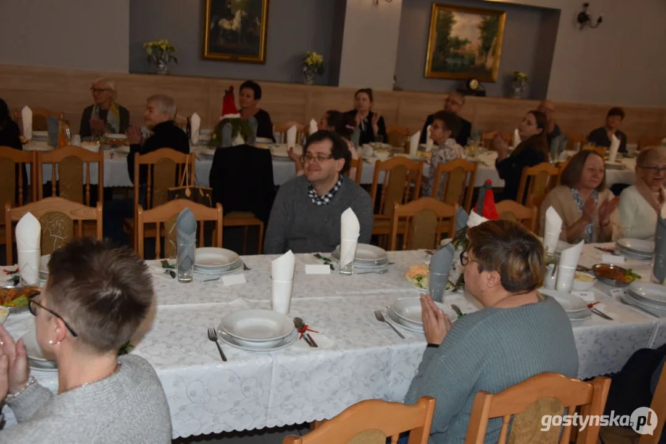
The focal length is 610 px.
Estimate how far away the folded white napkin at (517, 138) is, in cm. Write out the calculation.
Opposite edges: (516, 128), (516, 147)
Physical span ≈ 22.0 cm
Span in the image = 147 − 128 = 19 px
Depth = focal length × physical span / span in the image = 610 × 22.0 / 19 = 706.3 cm
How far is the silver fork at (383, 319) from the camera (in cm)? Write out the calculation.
Opposite edges: (375, 310), (402, 338)
Physical span ≈ 14.4 cm
Span in the image = √((402 − 375)² + (338 − 310)²) = 39 px
Depth = focal length × physical span / span in the image = 610 × 14.4 / 39 = 225.2 cm
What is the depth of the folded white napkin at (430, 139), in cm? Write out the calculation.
Opposite edges: (431, 124), (428, 151)
Physical span ≈ 28.4 cm
Span in the image = √((431 − 428)² + (151 − 124)²) = 27 px
Depth = focal length × physical span / span in the image = 610 × 28.4 / 27 = 641.6 cm
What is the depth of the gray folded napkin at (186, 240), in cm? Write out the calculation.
Opposite edges: (186, 207), (186, 282)
Physical span ≈ 29.6 cm
Span in the image = 282 − 207 = 75 px
Depth = focal length × physical span / span in the image = 610 × 29.6 / 75 = 240.7 cm
